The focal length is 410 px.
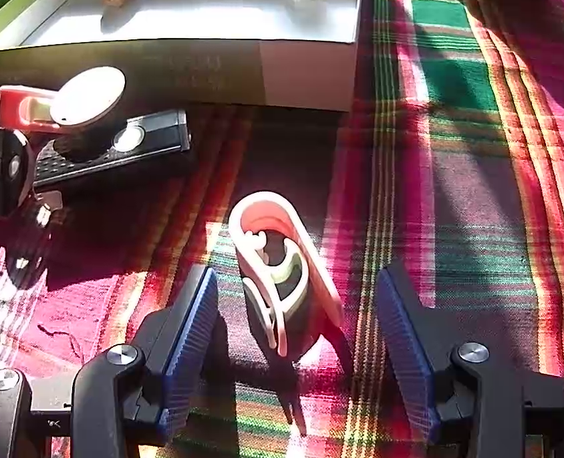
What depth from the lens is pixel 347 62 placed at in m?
0.15

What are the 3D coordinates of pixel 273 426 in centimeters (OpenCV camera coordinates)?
(-0.3, 5.8, 11.0)

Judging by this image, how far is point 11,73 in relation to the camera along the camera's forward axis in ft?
0.59

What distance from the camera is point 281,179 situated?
15.7 cm

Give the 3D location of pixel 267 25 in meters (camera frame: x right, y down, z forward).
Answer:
(-0.009, -0.115, 0.213)

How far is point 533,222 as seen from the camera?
13.6 centimetres

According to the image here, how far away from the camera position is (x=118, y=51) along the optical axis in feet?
0.52

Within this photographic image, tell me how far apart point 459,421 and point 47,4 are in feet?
1.15

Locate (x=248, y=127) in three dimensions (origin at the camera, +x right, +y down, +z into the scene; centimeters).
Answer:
(-1.4, -4.3, 17.2)

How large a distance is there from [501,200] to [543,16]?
18.1 centimetres

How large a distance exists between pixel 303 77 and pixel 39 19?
235mm

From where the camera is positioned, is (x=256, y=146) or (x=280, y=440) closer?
(x=280, y=440)

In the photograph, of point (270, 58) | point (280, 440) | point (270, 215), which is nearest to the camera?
point (280, 440)

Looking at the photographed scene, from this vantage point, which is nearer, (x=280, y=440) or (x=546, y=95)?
(x=280, y=440)

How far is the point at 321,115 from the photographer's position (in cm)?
17.3

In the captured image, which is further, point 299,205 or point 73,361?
point 299,205

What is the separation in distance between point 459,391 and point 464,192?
0.09 meters

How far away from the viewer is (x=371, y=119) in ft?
0.56

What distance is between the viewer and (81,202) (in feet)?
0.52

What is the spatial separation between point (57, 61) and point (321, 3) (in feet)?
0.52

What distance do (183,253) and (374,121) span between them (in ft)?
0.32

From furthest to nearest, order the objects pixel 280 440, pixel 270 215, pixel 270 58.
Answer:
pixel 270 58
pixel 270 215
pixel 280 440

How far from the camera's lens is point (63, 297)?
0.14 metres
